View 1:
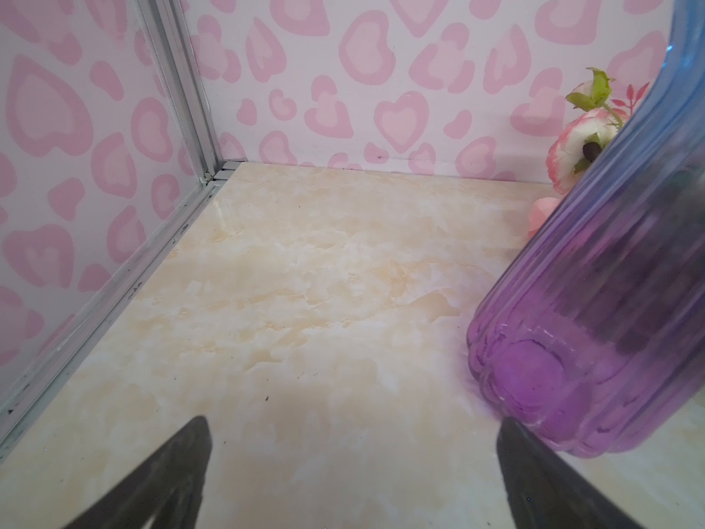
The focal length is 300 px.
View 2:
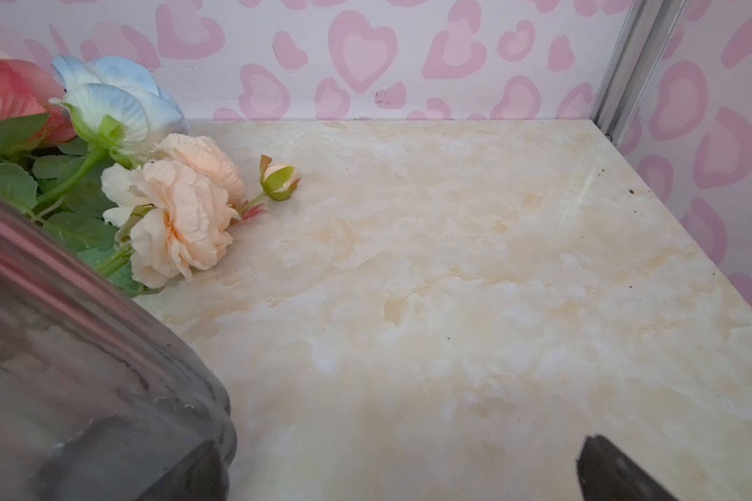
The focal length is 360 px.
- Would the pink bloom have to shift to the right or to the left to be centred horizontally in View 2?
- Right
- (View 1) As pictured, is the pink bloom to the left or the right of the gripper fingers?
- Right
